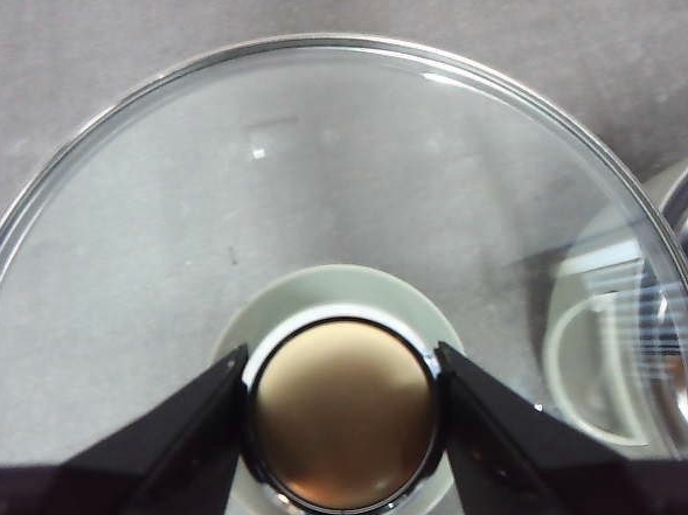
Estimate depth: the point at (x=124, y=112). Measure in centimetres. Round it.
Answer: 16
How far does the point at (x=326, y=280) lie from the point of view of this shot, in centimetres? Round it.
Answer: 12
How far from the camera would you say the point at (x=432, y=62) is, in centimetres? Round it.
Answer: 17
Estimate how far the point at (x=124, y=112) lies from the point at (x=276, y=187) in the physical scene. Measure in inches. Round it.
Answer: 11
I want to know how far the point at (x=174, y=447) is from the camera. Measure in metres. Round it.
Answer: 0.08
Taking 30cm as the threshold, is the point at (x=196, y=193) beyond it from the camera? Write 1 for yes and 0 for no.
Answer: 1
